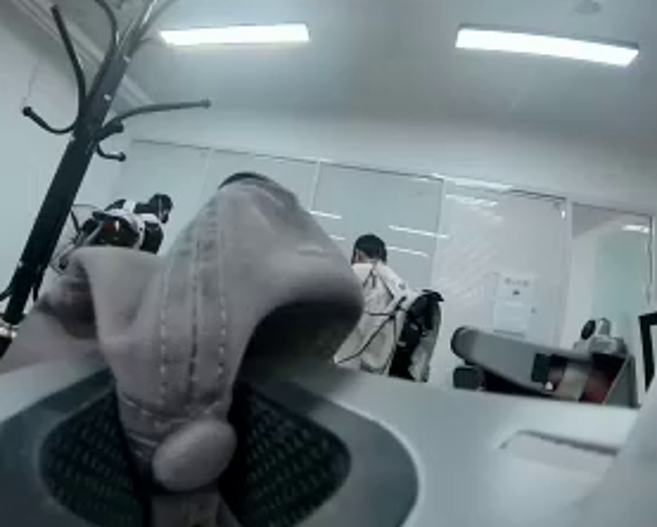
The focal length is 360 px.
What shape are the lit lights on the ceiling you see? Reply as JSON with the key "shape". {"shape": "long rectangle"}
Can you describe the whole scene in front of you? Close to the camera, a greyish stitched cap rests over a pale surface with a dark, mesh-like patterned area. Behind it is a bright room with glossy panelled walls, a dark coat stand leaning across the left side, and a dark-haired person in light clothing. Some robotic-looking equipment can be seen in the background, and two lights shine on the ceiling.
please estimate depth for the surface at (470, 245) 11 ft
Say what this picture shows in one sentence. A greyish fabric item with stitched seams, which looks like a cap, is up close in front of the camera, with an office-like room, a coat stand and a person in the background.
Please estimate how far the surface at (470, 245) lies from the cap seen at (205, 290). 11 ft
